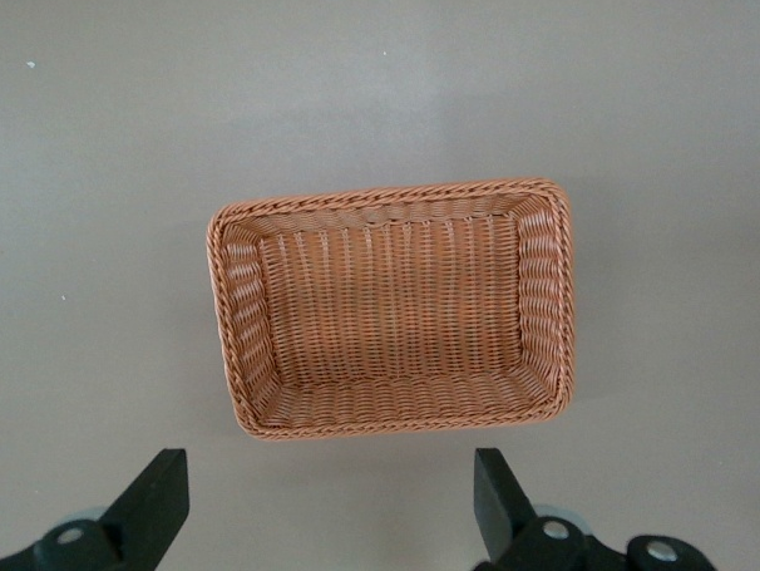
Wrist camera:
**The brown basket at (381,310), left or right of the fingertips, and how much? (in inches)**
1.2 to the right

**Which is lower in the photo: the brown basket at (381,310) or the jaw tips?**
the jaw tips

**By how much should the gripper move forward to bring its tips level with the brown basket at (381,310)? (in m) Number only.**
0.362

